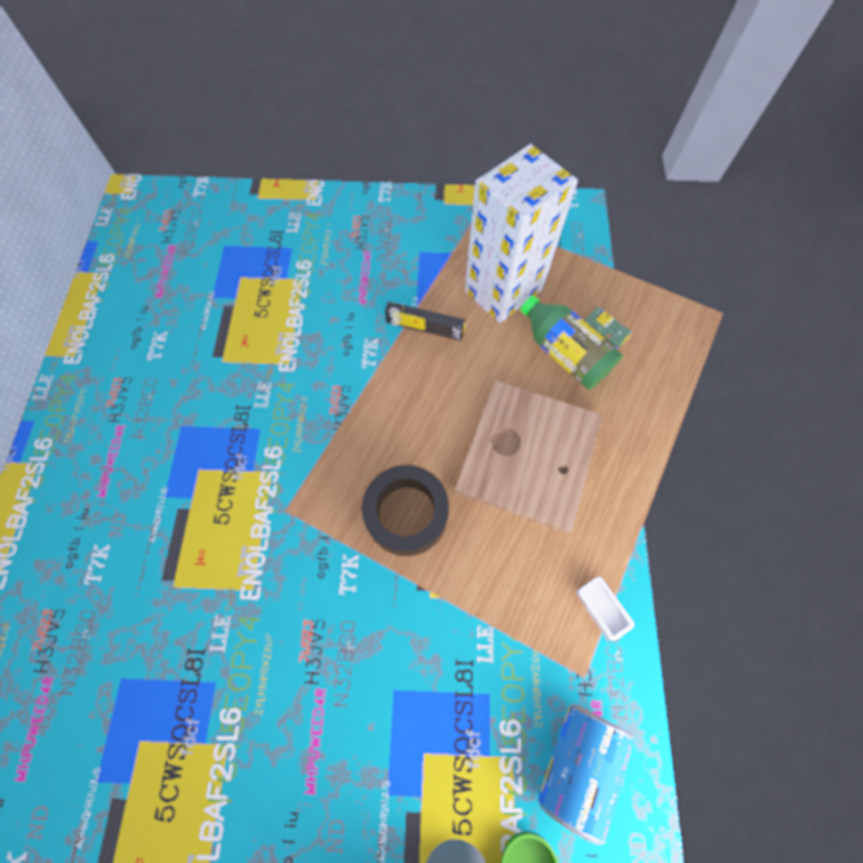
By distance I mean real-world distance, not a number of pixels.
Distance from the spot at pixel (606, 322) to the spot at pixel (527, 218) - 24.9 centimetres
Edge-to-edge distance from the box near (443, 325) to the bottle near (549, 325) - 8.7 centimetres
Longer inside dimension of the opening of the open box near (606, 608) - 6.3 centimetres
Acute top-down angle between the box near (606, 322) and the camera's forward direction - 46 degrees
